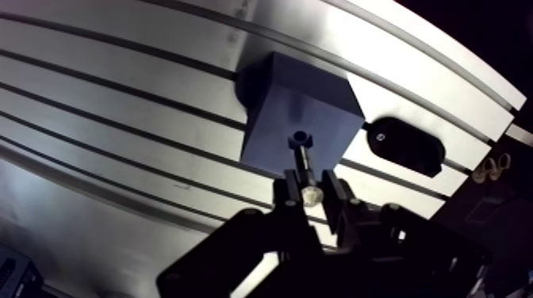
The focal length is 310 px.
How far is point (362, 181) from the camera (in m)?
0.342
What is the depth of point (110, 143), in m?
0.335
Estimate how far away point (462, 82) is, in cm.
25.2
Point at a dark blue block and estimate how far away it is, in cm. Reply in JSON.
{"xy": [297, 98], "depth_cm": 20.8}
